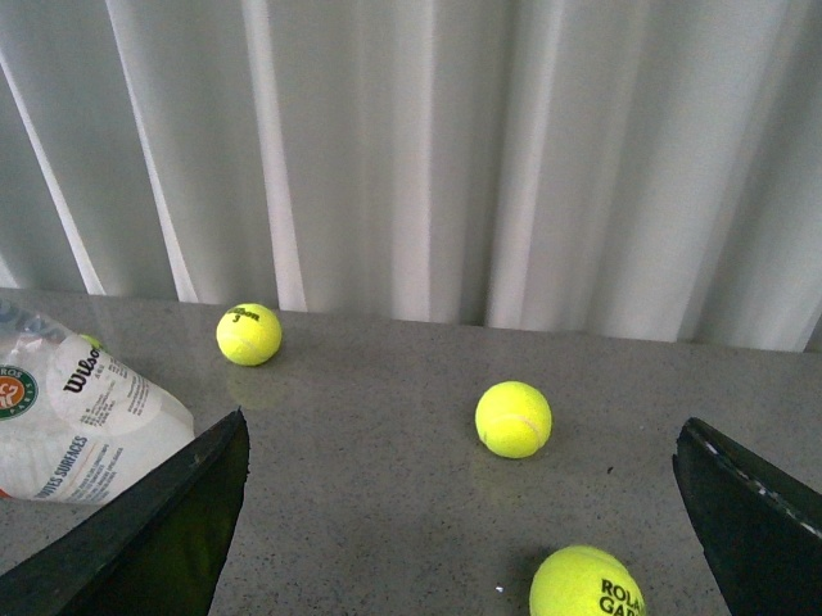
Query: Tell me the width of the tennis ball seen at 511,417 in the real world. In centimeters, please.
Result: About 6.7 cm.
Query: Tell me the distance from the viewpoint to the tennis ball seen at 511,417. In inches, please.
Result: About 17.5 in.
